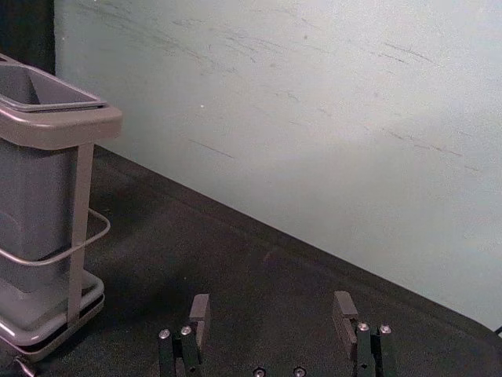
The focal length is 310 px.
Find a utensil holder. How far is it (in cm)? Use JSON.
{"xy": [78, 128], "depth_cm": 14.5}
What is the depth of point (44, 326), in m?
0.20
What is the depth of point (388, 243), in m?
0.71
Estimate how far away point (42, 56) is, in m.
0.76
